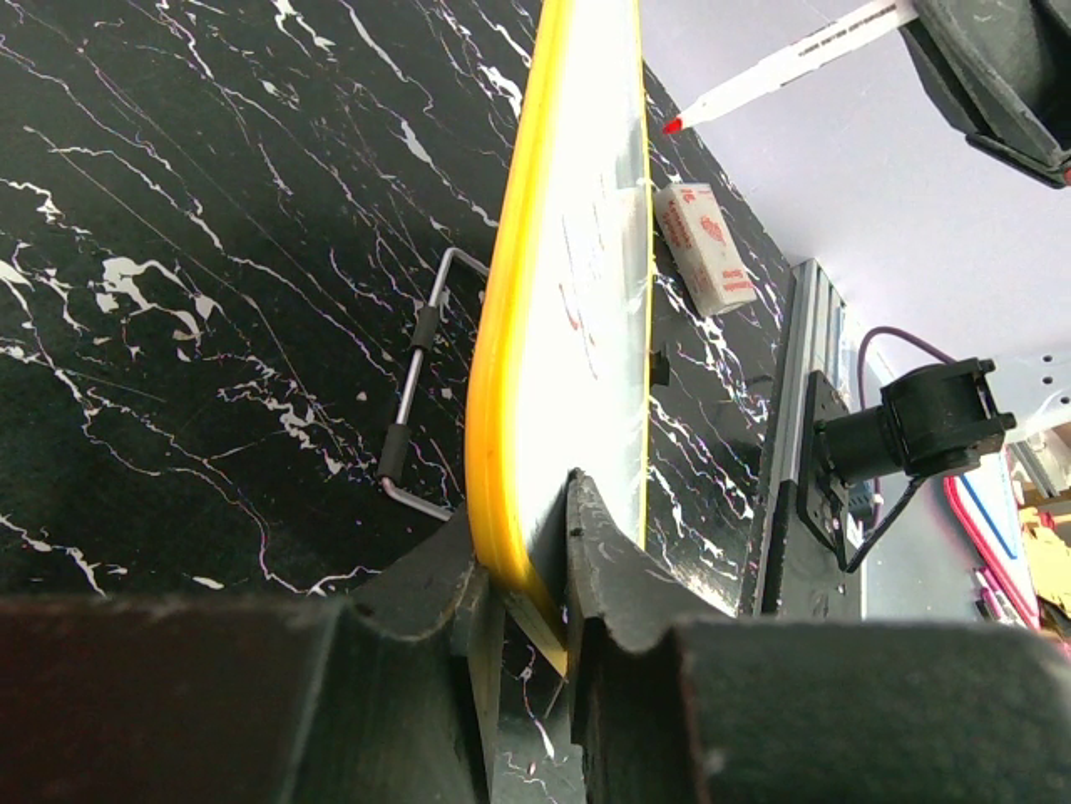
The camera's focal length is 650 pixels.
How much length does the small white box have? 119 millimeters
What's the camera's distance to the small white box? 547 millimeters
